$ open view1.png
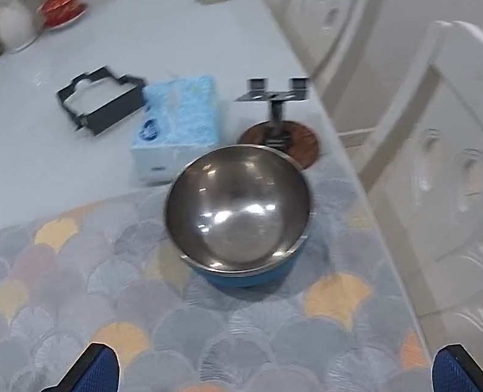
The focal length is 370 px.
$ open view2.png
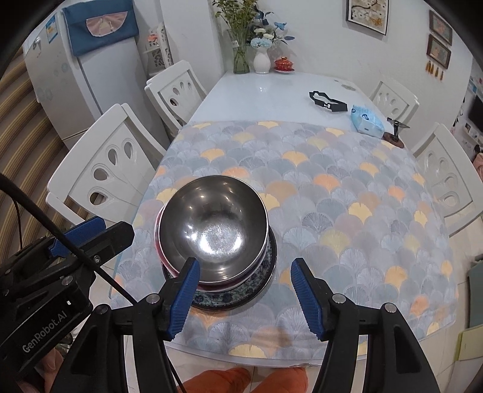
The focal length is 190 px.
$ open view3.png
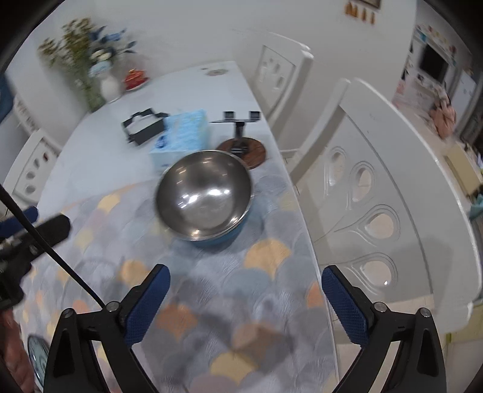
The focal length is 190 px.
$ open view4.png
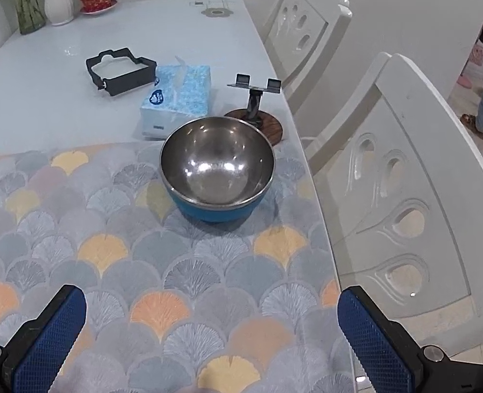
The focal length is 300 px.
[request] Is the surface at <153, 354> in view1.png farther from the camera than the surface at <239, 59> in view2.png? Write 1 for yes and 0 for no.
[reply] 0
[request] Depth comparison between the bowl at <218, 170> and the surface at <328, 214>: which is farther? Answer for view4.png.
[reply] the surface at <328, 214>
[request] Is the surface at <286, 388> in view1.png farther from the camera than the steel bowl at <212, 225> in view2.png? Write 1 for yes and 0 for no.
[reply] 1
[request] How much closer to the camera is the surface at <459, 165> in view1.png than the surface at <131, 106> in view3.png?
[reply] 0.181m
